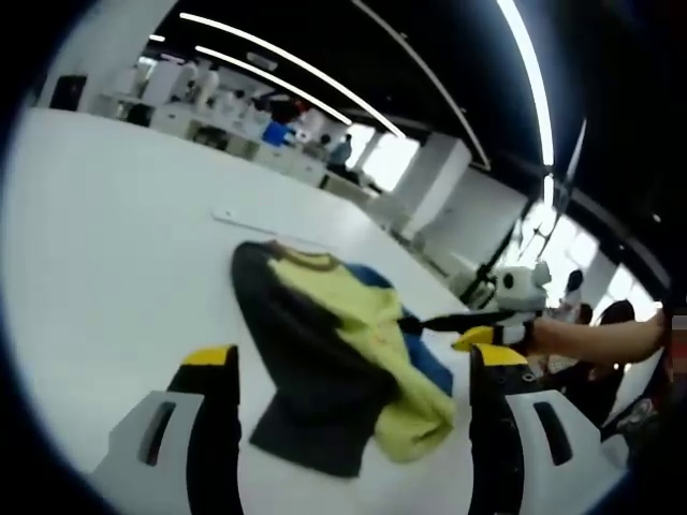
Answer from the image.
(1) How far does the camera sit from the spot at [165, 217] (mm)?
Solution: Approximately 251 millimetres
(2) Find the difference in distance from the camera, the spot at [275, 91] versus the spot at [220, 158]. I need it in mm.
Solution: Approximately 4243 millimetres
(3) Can you tell how far the spot at [274, 318] is from the camera (mm)?
Solution: Approximately 202 millimetres
(4) how far away is the spot at [165, 217] from the spot at [340, 313]
I need it in mm.
Solution: Approximately 289 millimetres
(5) Please verify whether the lens is less than 380 millimetres from the spot at [344, 251]. Return a boolean.
Solution: False
(6) camera to the spot at [340, 313] distance pls
I need it in mm.
Solution: Approximately 238 millimetres
(7) I'm checking: the spot at [453, 141] further than 2000 millimetres from the camera? Return a boolean.
Solution: True
